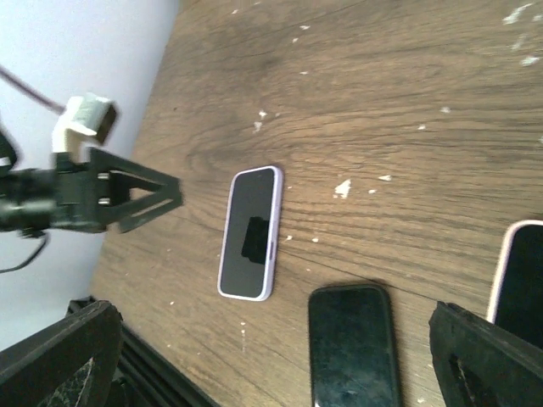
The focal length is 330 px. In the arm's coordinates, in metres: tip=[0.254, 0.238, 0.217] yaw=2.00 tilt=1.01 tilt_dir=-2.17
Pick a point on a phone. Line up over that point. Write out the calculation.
Phone: at (353, 355)
Where the gripper would land: (450, 329)
Offset right in the picture ≈ -0.074 m
Offset up in the picture ≈ -0.020 m
Picture right, in the arm's axes = (cos(yaw), sin(yaw)) = (cos(2.00), sin(2.00)) = (-0.416, 0.909)
Picture up, in the arm's axes = (-sin(yaw), cos(yaw)) = (-0.909, -0.416)
Move = offset right · picture right + offset up · picture up = -0.074 · (-0.416, 0.909) + (-0.020) · (-0.909, -0.416) = (0.049, -0.059) m
Goal = tip + move = (0.254, 0.238) + (0.049, -0.059) = (0.303, 0.179) m
Length of the move = √(0.049² + (-0.059)²) = 0.077 m
Lined up to begin with (within 0.02 m)? 0.077 ≥ 0.02, so no
